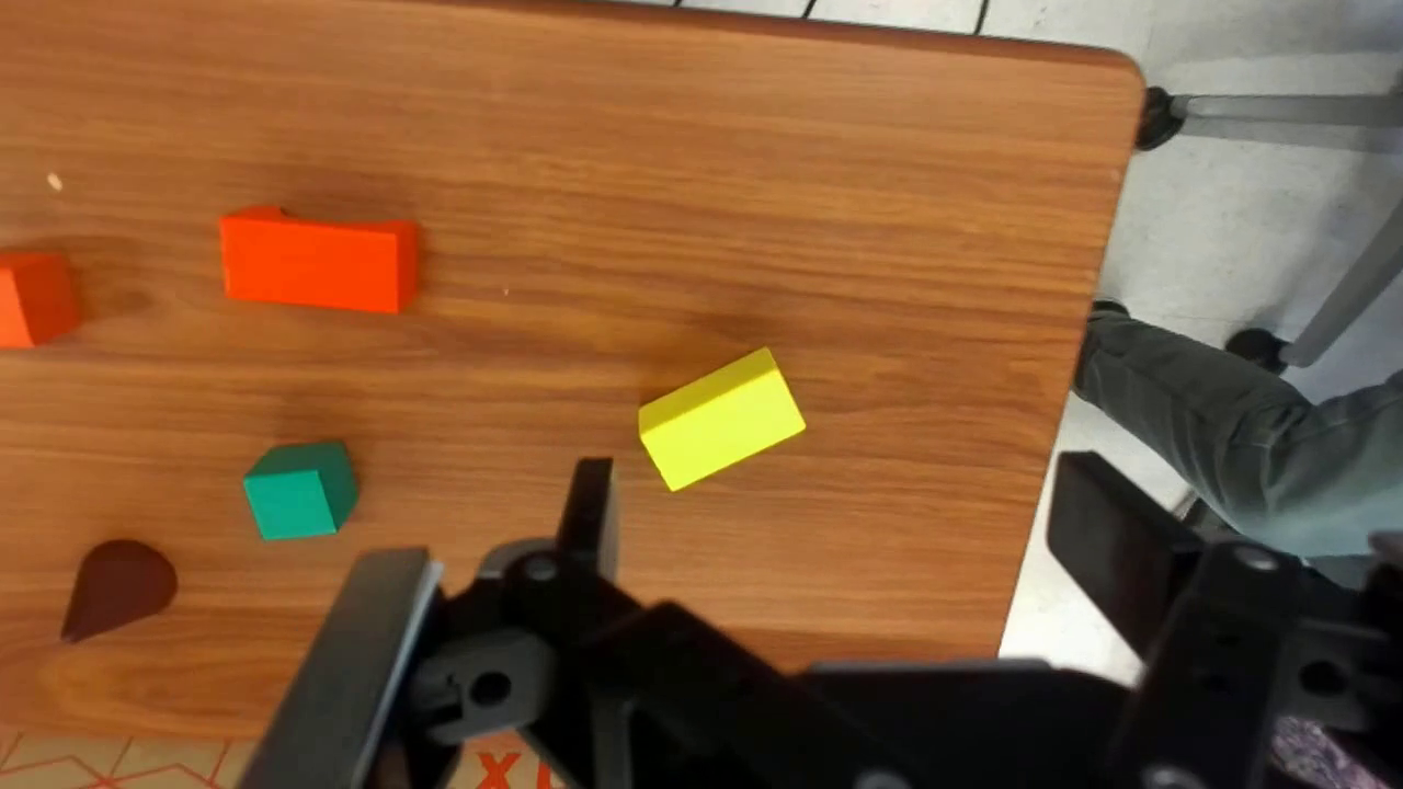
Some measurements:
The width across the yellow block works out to 4 centimetres.
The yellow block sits 31 centimetres from the camera.
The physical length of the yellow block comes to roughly 6 centimetres.
